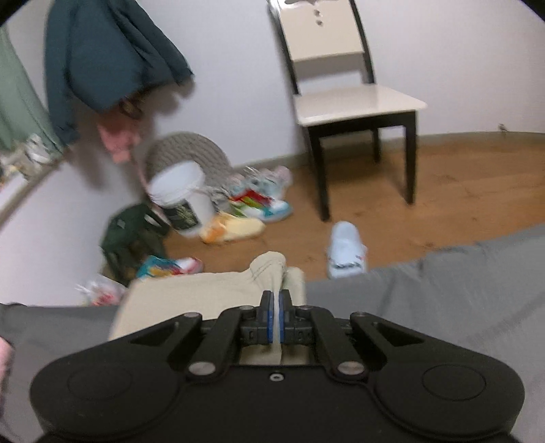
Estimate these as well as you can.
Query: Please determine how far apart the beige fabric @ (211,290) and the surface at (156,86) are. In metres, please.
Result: Around 1.106m
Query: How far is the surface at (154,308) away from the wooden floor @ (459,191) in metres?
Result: Around 1.130m
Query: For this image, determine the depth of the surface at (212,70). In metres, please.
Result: Around 0.958m
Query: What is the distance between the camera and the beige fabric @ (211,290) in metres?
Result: Around 0.170m
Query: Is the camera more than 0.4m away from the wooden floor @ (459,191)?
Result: Yes
